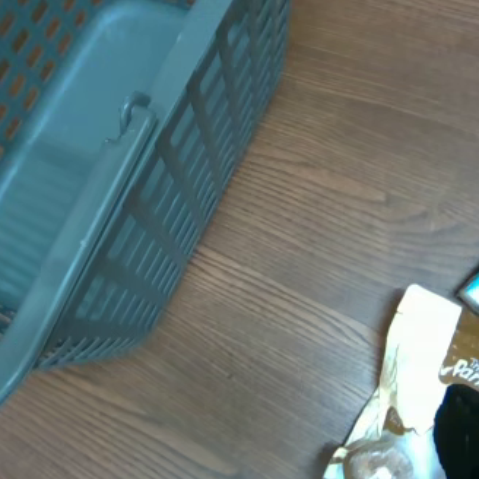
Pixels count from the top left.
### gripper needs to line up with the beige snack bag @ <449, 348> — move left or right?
Right

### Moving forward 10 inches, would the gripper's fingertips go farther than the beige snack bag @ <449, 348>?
Yep

